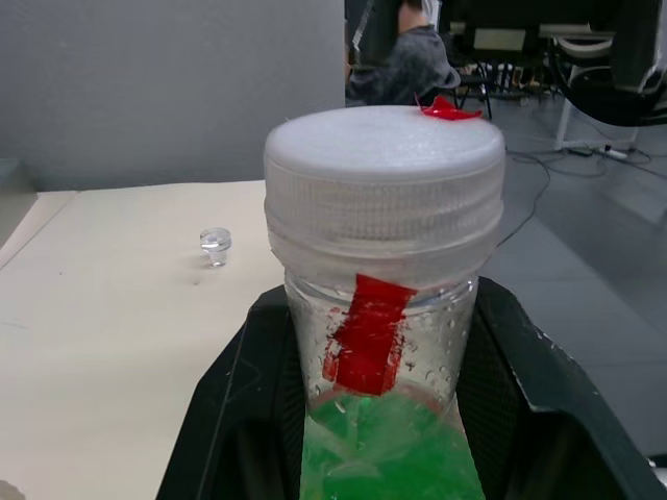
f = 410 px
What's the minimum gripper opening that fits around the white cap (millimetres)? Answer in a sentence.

A gripper closing on the white cap needs an opening of about 35 mm.

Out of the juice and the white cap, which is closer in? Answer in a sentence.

Looking at the juice and the white cap, the camera sits closer to the white cap.

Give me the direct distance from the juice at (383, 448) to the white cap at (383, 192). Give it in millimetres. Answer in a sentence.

The real-world distance between the juice at (383, 448) and the white cap at (383, 192) is approximately 51 mm.

